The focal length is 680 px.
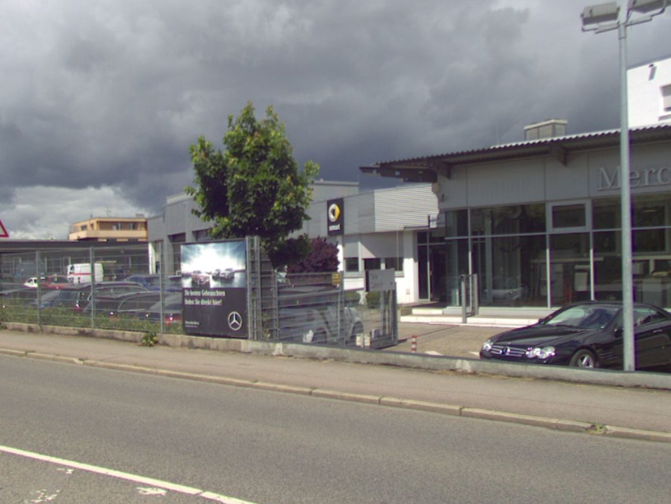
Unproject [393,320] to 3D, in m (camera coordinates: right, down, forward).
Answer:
(1.40, 1.66, 17.47)

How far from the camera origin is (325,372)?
10463 mm

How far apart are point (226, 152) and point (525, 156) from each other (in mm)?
10752

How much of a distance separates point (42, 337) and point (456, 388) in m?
11.3

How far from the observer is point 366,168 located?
23080 millimetres

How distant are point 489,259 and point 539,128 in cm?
507

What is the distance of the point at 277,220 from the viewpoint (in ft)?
48.2

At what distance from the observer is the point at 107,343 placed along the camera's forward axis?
14.5 metres

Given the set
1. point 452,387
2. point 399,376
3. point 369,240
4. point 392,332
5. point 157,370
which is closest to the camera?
point 452,387

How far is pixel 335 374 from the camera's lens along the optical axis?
10.0 m

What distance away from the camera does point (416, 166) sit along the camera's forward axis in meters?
23.5

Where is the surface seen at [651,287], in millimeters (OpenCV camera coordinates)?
(10431, 1180, 24800)

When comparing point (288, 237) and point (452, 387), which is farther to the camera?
point (288, 237)

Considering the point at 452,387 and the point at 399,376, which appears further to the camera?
the point at 399,376

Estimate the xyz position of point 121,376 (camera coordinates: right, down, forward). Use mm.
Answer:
(-3388, 1933, 10432)

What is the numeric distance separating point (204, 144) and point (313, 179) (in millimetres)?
2554

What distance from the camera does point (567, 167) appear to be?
2157cm

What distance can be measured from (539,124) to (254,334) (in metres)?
18.0

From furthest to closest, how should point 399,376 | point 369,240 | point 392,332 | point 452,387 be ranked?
point 369,240 → point 392,332 → point 399,376 → point 452,387

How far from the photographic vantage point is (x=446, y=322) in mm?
22467

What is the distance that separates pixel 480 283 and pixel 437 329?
9.96 feet

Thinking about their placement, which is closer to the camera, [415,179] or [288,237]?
[288,237]

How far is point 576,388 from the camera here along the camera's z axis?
9024mm
